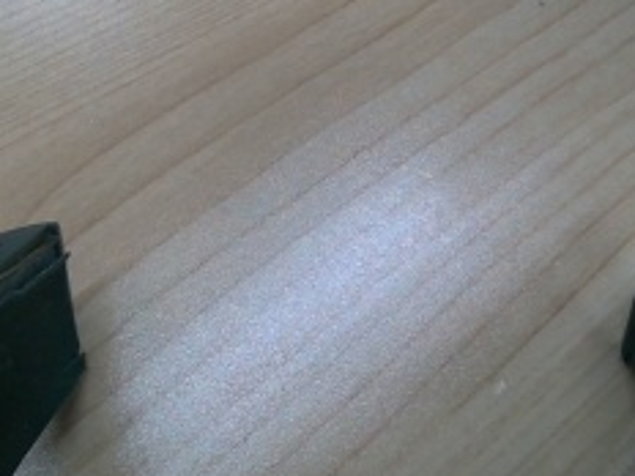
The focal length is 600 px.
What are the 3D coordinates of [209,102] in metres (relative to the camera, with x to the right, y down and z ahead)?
(-0.022, -0.027, 0.120)

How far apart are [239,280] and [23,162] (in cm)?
4.8

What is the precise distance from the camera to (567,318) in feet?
0.337

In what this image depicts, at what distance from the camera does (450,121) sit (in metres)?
0.119

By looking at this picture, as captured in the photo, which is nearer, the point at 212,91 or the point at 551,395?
the point at 551,395

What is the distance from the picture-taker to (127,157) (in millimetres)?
114

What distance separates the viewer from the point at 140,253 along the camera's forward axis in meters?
0.105

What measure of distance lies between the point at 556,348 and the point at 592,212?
0.028 metres

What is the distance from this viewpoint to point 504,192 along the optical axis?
0.113 meters

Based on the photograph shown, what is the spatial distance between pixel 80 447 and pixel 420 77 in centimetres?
9.4

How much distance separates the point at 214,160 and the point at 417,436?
0.062 metres

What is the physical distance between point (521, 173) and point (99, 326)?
8.2cm

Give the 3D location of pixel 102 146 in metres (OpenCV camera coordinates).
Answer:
(-0.041, -0.018, 0.114)

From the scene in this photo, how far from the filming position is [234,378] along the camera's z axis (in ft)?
0.316

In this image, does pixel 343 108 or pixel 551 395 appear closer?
pixel 551 395

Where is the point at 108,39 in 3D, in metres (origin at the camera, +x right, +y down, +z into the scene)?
(-0.044, -0.041, 0.126)

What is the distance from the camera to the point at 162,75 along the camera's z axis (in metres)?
0.122

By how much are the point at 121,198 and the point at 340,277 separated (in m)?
0.043

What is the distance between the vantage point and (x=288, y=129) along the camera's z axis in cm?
11.7

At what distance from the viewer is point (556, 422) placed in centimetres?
9.5

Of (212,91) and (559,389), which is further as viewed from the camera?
(212,91)
